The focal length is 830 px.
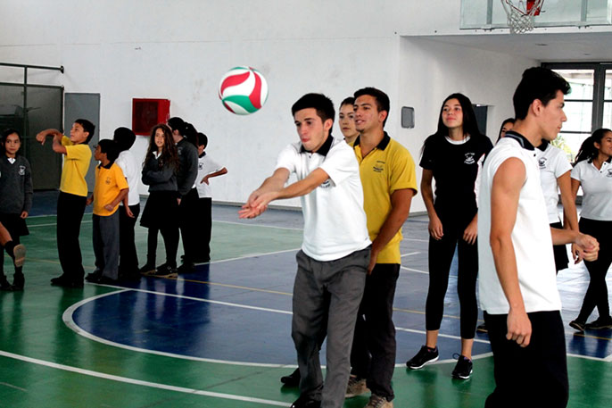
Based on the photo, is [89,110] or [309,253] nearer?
[309,253]

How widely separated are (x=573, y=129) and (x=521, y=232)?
22728 millimetres

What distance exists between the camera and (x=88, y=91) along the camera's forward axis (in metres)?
23.9

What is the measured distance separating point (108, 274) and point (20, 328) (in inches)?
96.3

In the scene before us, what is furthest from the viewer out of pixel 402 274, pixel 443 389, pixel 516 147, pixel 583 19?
pixel 583 19

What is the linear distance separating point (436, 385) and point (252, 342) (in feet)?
6.35

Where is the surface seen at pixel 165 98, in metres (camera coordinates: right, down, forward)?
(-3.79, -2.84, 22.42)

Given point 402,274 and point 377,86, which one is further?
point 377,86

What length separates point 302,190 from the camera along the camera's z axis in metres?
4.61

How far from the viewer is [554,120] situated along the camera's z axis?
155 inches

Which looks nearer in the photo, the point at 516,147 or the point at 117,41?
the point at 516,147

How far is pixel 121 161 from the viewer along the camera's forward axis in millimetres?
10344

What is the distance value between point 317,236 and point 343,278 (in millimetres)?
303

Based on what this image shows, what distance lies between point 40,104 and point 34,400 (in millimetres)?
19714

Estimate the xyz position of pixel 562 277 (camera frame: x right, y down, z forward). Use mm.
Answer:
(3651, 1041, 11844)

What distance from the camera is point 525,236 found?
150 inches

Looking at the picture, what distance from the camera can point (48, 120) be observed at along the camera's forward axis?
24.2 m

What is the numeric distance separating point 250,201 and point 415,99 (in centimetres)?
1613

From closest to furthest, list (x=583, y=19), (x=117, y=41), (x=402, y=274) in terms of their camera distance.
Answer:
(x=402, y=274) < (x=583, y=19) < (x=117, y=41)

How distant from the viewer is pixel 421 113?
20.2 metres

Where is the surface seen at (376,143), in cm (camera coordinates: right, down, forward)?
(49, -42, 581)

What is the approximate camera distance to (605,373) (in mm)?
6750

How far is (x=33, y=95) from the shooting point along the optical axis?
941 inches
